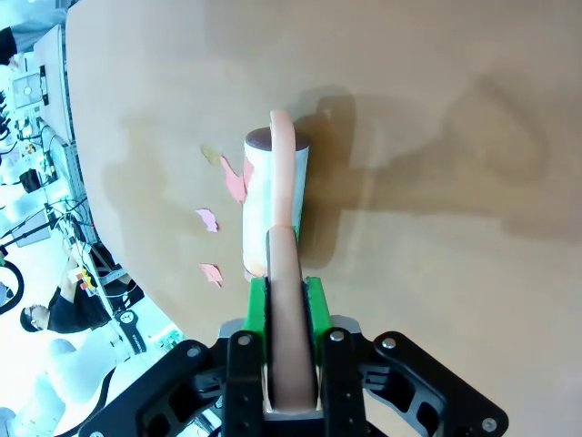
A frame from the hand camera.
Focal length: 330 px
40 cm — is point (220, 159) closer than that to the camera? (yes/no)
yes
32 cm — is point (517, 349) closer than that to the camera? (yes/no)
yes
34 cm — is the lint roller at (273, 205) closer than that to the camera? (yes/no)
yes
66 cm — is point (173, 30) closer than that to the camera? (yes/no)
yes
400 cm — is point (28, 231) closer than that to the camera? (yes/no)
yes
